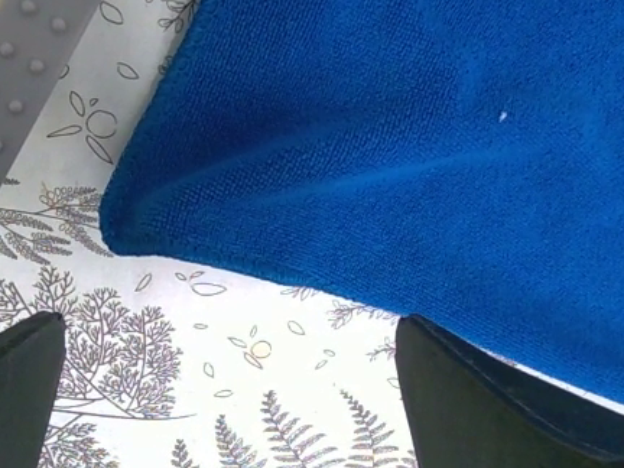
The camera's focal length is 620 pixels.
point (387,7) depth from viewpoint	17.8 centimeters
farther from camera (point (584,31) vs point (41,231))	point (584,31)
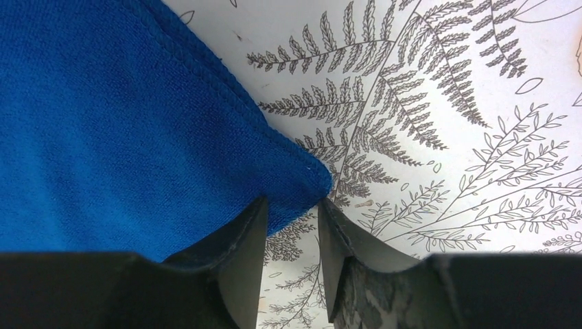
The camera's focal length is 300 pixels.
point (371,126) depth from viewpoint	12.9 centimeters
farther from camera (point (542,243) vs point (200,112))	point (542,243)
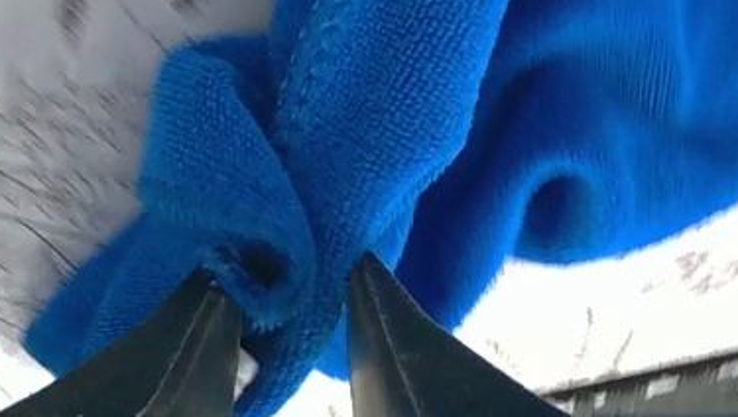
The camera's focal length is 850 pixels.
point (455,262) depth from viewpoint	17.4 centimeters
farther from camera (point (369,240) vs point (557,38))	point (557,38)
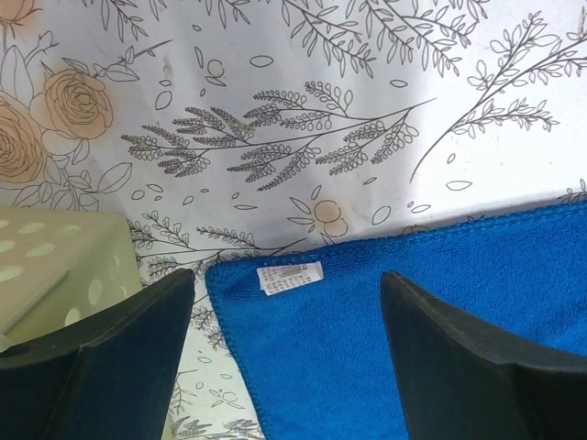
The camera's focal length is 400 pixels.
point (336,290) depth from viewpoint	17.5 centimeters
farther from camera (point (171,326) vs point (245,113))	point (245,113)
